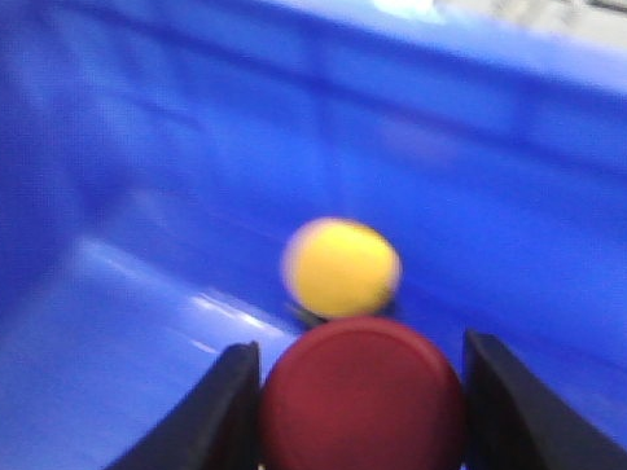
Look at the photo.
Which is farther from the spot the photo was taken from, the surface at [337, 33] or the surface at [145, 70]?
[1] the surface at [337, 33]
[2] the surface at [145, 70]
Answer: 2
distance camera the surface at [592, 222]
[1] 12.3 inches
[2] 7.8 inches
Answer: 2
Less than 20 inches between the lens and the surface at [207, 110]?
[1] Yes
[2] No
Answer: 1
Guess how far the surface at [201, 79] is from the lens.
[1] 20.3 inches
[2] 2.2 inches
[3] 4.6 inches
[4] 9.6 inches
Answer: 4
